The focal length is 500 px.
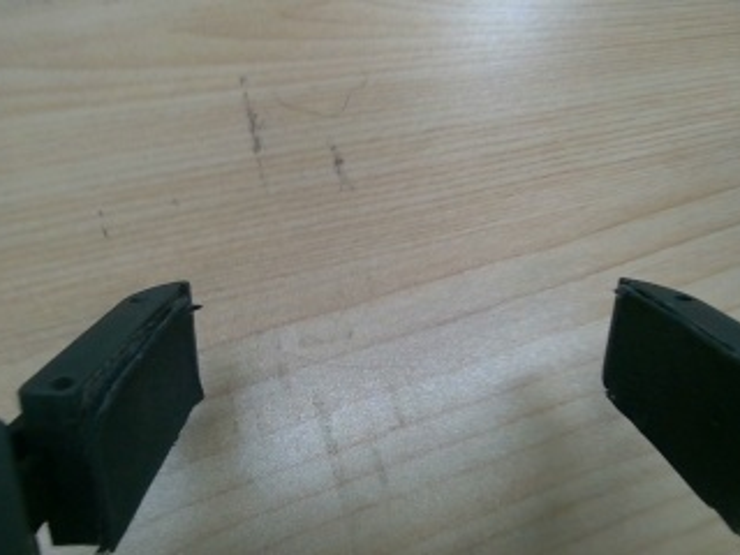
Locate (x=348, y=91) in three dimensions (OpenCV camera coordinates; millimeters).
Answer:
(-7, -58, 155)

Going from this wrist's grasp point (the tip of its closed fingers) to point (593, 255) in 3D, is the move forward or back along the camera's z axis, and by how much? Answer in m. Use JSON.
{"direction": "forward", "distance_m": 0.022}

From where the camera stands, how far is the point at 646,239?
13.9 centimetres

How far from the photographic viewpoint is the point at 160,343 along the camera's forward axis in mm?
78

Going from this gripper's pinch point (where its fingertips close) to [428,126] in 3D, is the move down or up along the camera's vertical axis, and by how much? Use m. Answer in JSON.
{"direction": "up", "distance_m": 0.053}

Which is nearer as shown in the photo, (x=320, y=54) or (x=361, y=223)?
(x=361, y=223)

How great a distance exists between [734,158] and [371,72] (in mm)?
112

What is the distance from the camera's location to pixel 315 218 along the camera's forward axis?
0.136 metres

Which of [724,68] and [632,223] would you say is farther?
[724,68]

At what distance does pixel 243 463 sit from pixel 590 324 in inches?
3.54

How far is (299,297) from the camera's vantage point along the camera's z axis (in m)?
0.127

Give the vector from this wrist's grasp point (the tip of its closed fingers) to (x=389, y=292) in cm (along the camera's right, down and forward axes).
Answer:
(0.0, -0.4, 1.4)

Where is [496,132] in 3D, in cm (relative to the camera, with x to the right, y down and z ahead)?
(3.7, -4.3, 15.1)

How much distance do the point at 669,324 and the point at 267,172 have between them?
0.342 feet

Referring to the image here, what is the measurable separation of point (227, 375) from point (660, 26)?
0.182 meters

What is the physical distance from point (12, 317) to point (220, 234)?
5.5cm

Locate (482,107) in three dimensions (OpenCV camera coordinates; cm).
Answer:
(3.4, -5.2, 15.5)

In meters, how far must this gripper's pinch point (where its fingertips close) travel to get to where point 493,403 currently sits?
0.033

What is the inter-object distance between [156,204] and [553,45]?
13.6 centimetres

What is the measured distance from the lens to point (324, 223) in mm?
136

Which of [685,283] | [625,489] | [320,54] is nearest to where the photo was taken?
[625,489]

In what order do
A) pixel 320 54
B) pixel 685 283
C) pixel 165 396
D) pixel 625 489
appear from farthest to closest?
pixel 320 54 → pixel 685 283 → pixel 625 489 → pixel 165 396

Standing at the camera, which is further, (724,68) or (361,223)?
(724,68)

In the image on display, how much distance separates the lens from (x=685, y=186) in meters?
0.147

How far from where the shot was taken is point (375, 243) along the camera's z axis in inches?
5.28

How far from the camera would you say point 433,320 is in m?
0.126

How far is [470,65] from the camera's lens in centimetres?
16.2
